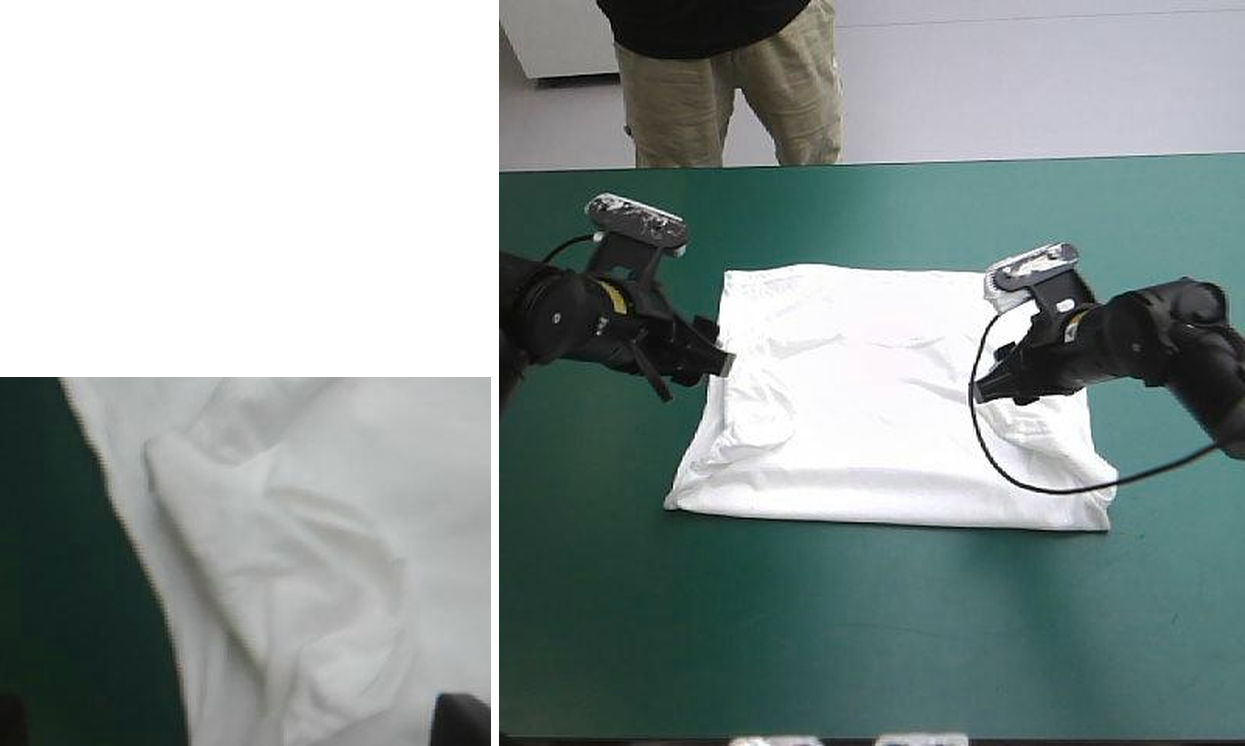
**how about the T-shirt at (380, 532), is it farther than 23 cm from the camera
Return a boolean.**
true

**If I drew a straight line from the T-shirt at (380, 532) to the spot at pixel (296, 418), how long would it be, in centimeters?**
6.5 cm

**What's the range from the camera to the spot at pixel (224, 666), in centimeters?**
31.0 cm

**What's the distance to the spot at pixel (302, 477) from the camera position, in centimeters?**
31.6 cm

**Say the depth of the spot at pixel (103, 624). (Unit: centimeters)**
33.9 cm

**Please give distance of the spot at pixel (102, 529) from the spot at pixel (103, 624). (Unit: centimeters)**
4.6 cm

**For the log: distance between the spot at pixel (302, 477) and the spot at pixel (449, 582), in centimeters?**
7.8 cm

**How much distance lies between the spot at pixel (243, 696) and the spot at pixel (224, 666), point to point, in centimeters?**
1.5 cm

